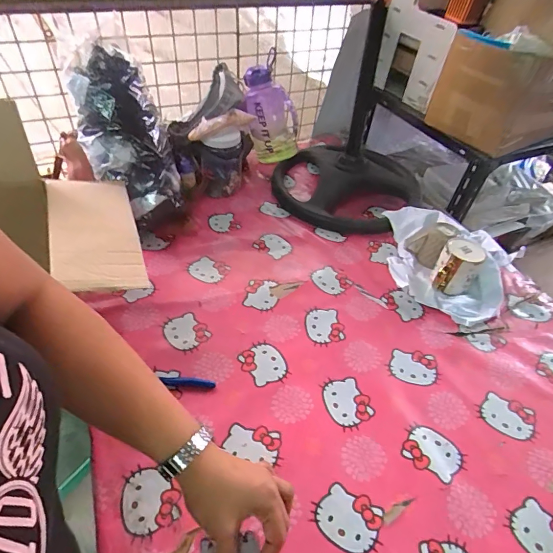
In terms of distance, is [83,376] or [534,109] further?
[534,109]

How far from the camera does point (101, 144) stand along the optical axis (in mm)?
778

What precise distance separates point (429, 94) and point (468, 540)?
0.976 meters

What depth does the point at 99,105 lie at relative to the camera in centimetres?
76.0

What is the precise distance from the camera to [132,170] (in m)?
0.803

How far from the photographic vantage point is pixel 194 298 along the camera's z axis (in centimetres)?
76.3

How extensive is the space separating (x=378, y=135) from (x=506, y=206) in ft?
1.668

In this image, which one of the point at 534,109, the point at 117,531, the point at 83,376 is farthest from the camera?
the point at 534,109

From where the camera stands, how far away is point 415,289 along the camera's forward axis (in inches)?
30.93

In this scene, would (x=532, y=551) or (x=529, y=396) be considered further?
(x=529, y=396)

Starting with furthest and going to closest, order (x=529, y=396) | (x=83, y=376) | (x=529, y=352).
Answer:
(x=529, y=352)
(x=529, y=396)
(x=83, y=376)

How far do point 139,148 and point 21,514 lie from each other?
723 millimetres

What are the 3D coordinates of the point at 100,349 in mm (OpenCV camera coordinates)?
(-161, 66, 353)

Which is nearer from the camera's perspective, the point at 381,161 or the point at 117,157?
the point at 117,157

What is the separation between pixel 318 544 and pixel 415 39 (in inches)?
46.10

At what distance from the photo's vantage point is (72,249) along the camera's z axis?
627 mm

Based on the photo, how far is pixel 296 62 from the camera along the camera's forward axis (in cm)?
120.5

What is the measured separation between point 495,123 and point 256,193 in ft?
1.925

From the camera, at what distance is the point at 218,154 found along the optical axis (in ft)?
3.070

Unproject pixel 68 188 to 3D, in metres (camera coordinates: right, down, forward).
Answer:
(-0.386, -0.163, 0.722)

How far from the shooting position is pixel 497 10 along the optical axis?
84.4cm

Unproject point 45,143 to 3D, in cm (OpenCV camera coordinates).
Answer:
(-56.9, -32.8, 95.5)

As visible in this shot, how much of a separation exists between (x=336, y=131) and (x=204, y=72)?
478 mm
